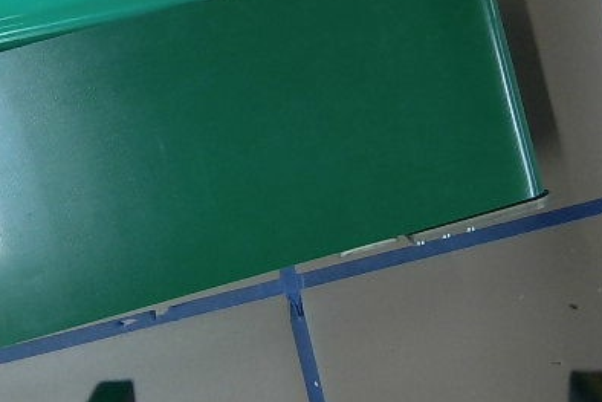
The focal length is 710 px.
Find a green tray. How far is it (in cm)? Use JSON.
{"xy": [42, 188], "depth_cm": 37.1}
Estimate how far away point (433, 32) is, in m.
0.374
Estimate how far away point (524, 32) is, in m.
0.448
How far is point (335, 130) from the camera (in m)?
0.375
